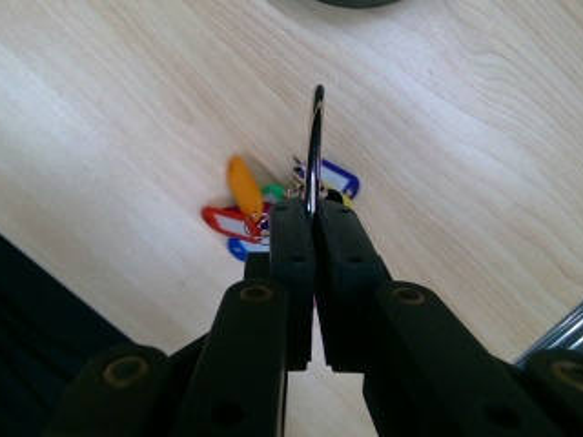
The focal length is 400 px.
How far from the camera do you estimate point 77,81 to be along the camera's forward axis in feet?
0.747

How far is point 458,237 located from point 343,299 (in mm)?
213

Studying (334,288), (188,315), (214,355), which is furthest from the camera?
(188,315)

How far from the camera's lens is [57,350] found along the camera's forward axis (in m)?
0.273

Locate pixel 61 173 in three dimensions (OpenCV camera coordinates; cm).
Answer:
(-14.2, -2.7, 23.7)

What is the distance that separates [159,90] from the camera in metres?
0.233

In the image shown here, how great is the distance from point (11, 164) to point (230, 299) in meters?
0.232

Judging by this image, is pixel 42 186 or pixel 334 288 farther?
pixel 42 186

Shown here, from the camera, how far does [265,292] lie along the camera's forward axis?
0.075m

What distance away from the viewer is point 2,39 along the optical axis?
8.66 inches

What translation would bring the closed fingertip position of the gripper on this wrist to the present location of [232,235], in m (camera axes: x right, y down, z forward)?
(-0.041, 0.004, 0.134)

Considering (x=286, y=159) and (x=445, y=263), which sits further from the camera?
(x=445, y=263)

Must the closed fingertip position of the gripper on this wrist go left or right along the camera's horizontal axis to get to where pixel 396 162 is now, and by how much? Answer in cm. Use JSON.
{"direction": "right", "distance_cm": 6.2}

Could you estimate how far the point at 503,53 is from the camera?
246 millimetres

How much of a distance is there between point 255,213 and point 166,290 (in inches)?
3.20

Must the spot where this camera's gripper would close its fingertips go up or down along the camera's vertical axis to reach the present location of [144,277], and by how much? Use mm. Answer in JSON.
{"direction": "down", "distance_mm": 32}

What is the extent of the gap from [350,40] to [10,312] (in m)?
0.287

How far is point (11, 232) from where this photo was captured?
242 mm

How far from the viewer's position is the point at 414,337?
6.3 centimetres

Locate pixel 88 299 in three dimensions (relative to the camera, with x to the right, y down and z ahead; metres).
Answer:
(-0.134, 0.054, 0.255)

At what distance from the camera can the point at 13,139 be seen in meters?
0.231

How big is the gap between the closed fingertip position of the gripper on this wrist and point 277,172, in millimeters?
141

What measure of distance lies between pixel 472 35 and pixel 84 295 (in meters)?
0.294

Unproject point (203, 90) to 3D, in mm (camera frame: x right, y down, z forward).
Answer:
(-53, -77, 235)

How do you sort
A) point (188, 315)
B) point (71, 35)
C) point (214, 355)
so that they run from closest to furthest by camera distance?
point (214, 355) → point (71, 35) → point (188, 315)

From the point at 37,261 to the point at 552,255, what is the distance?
34.3 centimetres

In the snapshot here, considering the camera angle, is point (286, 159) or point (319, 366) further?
point (319, 366)
